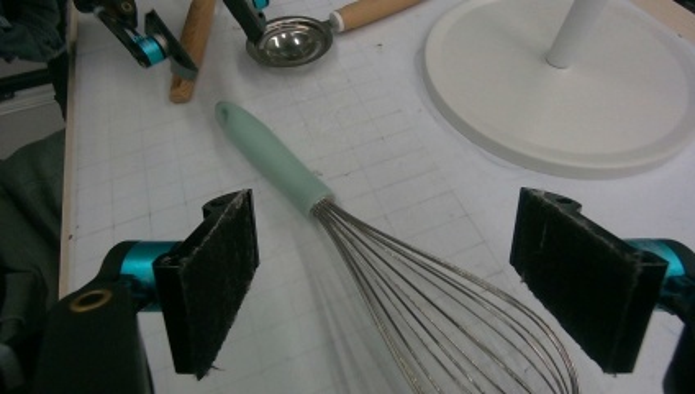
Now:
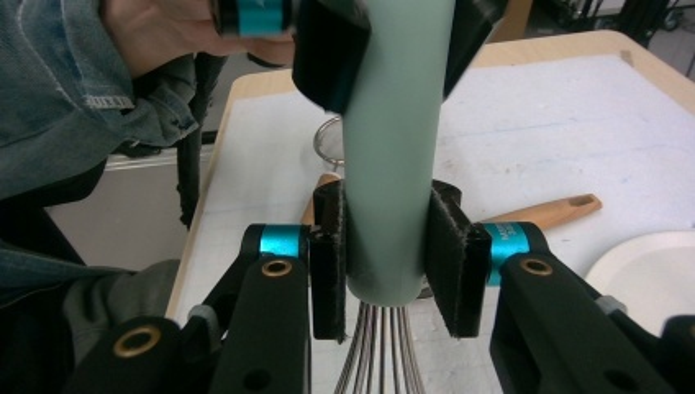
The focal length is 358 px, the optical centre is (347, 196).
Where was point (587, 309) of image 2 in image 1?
on the gripper
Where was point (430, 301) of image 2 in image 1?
[313, 74]
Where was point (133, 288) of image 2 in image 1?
[22, 159]
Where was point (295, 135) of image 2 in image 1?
out of view
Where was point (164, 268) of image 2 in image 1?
[54, 137]
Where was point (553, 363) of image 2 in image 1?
on the gripper
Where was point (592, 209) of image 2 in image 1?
out of view
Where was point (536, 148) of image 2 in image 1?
out of view
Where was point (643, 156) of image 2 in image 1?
out of view
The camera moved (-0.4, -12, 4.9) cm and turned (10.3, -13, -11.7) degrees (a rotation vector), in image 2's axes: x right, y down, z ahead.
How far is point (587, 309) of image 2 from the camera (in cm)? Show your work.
Match in image 1: it moves with the camera, so can't triangulate
Depth by eye ≈ 5.5 cm
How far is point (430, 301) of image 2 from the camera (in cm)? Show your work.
Match in image 1: (313, 74)
Lens distortion: small
With the camera's turn undone = (313, 74) rotated by (-10.3, 13, 11.7) degrees = (412, 145)
Disparity in y = 145 − 301 = -156 px
Pixels from centre = 145 − 196 = -51 px
Depth = (focal length × move down − pixels from centre × move ahead) ÷ disparity = (358 × (-12) − (-51) × 4.9) ÷ (-156) = (-4296 − (-249.9)) ÷ (-156) = -4046.1 ÷ (-156) = 25.9 cm
